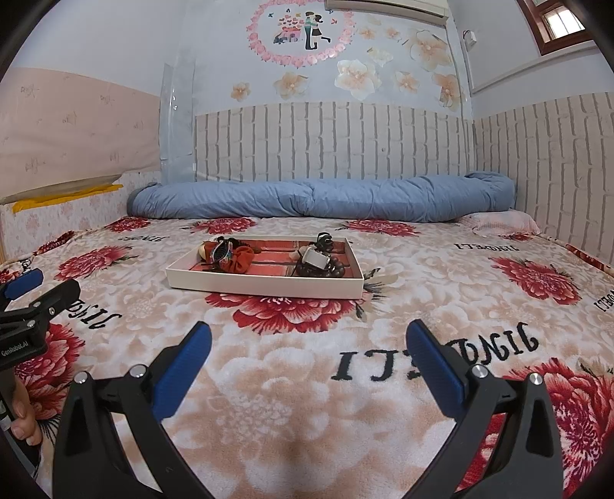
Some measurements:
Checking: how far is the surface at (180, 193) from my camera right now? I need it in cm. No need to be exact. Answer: 102 cm
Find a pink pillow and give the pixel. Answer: (499, 222)
